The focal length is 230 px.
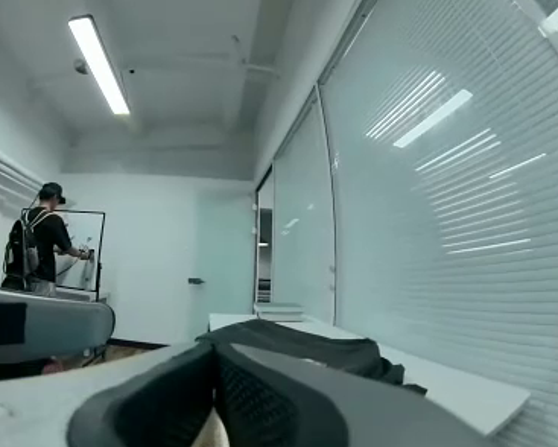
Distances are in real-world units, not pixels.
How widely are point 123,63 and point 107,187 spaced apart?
1.79 metres

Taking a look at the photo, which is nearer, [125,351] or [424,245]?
[424,245]

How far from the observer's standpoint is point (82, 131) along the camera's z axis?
280.0 cm

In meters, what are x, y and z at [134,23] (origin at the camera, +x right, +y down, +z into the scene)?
(-1.297, -2.061, 1.583)

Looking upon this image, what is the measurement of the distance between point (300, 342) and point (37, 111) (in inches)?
152.19

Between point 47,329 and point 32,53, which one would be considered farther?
point 32,53

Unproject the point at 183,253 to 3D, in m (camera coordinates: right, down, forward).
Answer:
(-1.278, 0.406, 2.902)

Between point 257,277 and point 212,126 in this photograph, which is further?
point 212,126

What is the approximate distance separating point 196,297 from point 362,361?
277.1cm

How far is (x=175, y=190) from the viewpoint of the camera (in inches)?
121.55

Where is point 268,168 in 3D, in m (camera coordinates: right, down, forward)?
(-0.112, -0.655, 2.710)

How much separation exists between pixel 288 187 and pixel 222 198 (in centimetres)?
150.5

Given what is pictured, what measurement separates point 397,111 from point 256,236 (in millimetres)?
2597

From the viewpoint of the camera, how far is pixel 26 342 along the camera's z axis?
0.05m

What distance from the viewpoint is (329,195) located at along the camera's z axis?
134.2cm

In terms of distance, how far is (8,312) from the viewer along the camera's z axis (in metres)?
0.05

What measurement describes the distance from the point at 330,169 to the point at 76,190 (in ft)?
11.60

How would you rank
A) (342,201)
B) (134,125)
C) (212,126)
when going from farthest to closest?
(212,126)
(134,125)
(342,201)

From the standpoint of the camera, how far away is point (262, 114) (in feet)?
10.18

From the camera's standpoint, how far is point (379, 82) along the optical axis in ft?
3.05

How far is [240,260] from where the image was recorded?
10.225ft

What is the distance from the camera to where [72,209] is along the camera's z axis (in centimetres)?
251.9

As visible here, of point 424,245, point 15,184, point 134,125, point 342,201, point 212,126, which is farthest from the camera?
point 212,126
